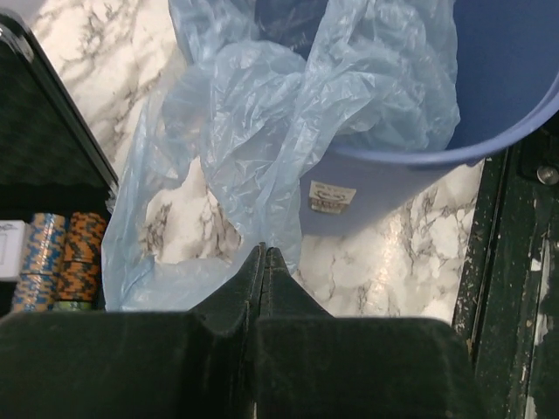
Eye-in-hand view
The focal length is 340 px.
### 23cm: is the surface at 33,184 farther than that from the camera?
yes

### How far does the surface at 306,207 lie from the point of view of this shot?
28.1cm

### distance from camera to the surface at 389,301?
41.3cm

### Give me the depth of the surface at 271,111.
15.2cm

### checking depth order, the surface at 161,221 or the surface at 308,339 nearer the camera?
the surface at 308,339

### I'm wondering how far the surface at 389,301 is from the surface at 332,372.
41.3cm

